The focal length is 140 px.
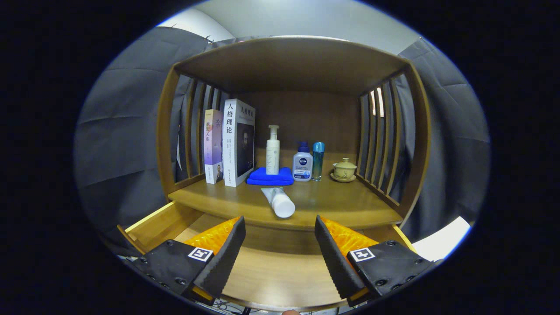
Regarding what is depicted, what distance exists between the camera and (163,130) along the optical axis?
236mm

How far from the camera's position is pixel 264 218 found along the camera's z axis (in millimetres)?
233

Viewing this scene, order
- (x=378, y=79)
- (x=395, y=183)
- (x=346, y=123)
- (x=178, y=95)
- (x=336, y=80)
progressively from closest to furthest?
(x=378, y=79) → (x=336, y=80) → (x=346, y=123) → (x=178, y=95) → (x=395, y=183)

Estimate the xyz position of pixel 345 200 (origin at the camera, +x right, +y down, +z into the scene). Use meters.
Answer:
(0.145, 0.100, 0.304)

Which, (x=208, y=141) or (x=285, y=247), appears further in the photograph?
(x=208, y=141)

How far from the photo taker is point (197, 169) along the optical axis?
0.396 metres

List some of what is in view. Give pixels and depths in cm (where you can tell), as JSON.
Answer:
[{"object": "blue cloth", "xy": [269, 179], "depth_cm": 40.2}, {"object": "pump bottle", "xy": [273, 151], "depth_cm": 44.5}, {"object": "countertop", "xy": [341, 203], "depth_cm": 29.2}, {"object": "white tube", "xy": [278, 201], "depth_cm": 23.3}, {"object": "lidded cup", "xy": [344, 169], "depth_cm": 41.6}, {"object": "pulled-out drawer", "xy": [152, 225]}]

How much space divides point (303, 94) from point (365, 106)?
9.68 inches

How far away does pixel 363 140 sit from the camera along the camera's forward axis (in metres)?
0.459

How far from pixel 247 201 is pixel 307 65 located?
409 mm

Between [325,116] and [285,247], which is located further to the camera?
[325,116]

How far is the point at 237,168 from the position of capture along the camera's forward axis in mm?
380

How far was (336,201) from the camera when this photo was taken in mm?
300

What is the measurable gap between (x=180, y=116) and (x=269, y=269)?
98.8 cm

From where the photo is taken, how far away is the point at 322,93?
0.485 m

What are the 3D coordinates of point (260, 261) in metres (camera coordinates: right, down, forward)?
(-0.048, 0.228, 0.221)

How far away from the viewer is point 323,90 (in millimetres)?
462

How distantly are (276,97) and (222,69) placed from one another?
267 millimetres
